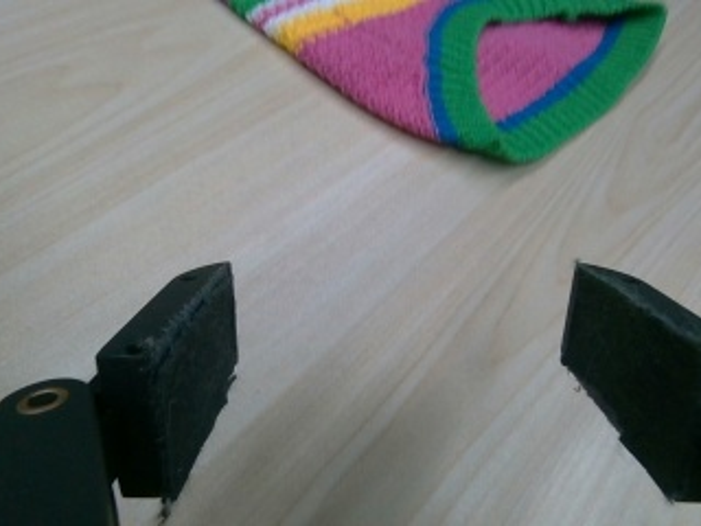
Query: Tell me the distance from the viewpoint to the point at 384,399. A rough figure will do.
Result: Around 13 cm
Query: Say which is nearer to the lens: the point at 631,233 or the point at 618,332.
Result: The point at 618,332
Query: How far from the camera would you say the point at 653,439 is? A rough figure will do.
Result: Around 7 cm
